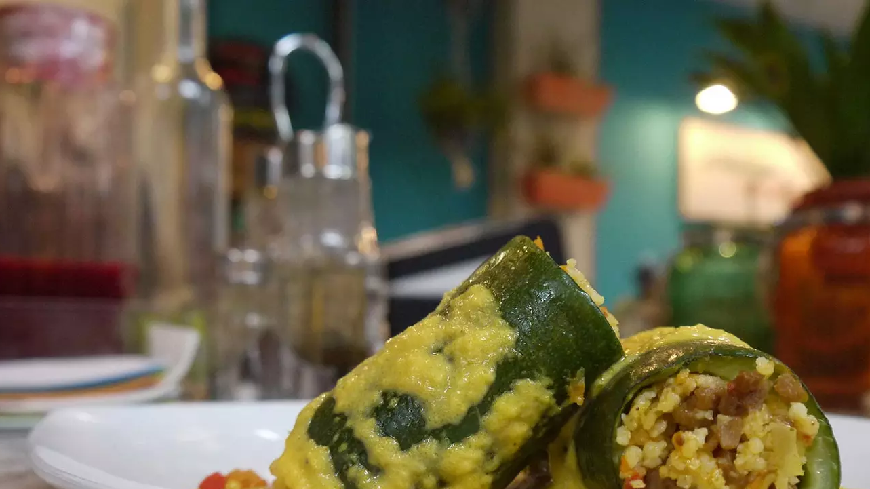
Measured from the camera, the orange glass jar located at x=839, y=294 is 934 millimetres away.
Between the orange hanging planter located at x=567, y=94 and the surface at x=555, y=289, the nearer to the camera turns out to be the surface at x=555, y=289.
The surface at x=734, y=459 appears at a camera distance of 546 millimetres.
